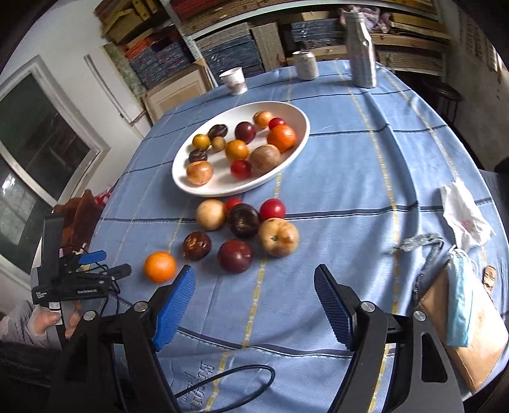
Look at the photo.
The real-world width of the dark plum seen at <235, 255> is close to 4 centimeters.
